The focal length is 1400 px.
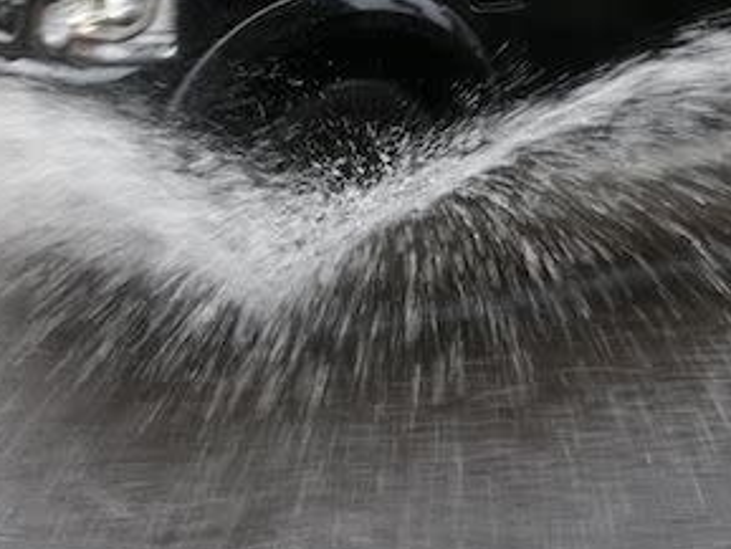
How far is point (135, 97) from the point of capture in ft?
12.0

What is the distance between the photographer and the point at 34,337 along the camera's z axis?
13.5 feet

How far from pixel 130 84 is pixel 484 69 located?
1.08 meters

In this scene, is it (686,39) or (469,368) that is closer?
(469,368)

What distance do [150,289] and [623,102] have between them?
163 cm

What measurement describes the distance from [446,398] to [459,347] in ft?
1.24

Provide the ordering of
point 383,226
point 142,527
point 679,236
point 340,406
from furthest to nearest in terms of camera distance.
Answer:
point 679,236
point 383,226
point 340,406
point 142,527

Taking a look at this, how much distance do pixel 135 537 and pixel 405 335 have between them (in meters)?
1.37

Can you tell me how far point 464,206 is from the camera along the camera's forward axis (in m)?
4.77

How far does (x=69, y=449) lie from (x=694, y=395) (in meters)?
1.62

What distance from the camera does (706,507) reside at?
309cm

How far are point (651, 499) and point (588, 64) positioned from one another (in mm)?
1701

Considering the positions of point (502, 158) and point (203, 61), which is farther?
point (502, 158)

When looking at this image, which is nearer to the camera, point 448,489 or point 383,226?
point 448,489

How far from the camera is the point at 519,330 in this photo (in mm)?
4202

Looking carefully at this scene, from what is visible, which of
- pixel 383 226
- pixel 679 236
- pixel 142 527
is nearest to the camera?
pixel 142 527

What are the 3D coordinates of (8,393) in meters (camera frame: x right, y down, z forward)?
(-0.95, 0.32, 3.73)

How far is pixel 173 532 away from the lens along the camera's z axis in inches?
118

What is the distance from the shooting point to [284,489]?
10.4 ft

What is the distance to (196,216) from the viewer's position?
3927mm

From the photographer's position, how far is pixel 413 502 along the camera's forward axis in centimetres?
312

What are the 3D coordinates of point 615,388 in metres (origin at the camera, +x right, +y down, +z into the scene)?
(0.67, 0.30, 3.78)

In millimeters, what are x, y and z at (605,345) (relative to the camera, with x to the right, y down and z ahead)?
(697, 204, 4086)
